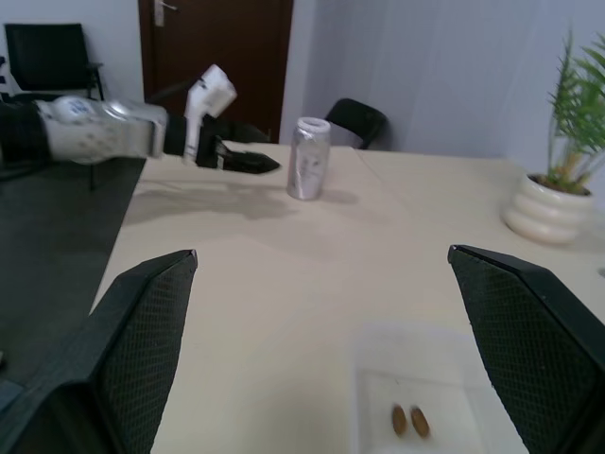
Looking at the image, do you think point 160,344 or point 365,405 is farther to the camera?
point 365,405

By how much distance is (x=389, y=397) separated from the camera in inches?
10.10

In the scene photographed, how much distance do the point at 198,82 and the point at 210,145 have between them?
0.072 meters

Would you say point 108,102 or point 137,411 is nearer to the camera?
point 137,411

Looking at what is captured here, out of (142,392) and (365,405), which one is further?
(365,405)

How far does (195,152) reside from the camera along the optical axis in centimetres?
42.4

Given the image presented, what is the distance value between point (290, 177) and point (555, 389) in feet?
1.580

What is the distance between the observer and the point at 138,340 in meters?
0.066

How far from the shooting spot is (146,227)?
0.408 meters

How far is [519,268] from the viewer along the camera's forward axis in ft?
0.249

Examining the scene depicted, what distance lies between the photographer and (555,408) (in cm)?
6.3

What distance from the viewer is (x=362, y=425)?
0.235 metres

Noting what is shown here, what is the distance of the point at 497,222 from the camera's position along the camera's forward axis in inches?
21.73

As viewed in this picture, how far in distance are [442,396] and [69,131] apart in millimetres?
407

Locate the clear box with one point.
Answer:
(416, 396)

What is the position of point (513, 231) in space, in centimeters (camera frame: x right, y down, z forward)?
(30.6, 0.9, 52.6)

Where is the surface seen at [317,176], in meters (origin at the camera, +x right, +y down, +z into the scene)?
(0.025, -0.068, 0.523)

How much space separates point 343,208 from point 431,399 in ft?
0.982
